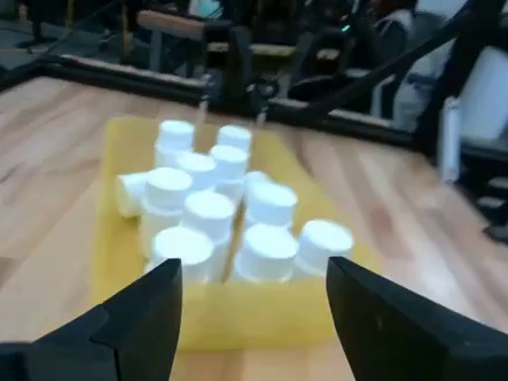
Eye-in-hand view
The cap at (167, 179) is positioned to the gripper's left.
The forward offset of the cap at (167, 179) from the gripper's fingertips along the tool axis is eighteen centimetres.
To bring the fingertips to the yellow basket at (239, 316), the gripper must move zero centimetres left, eight centimetres down and ten centimetres forward.
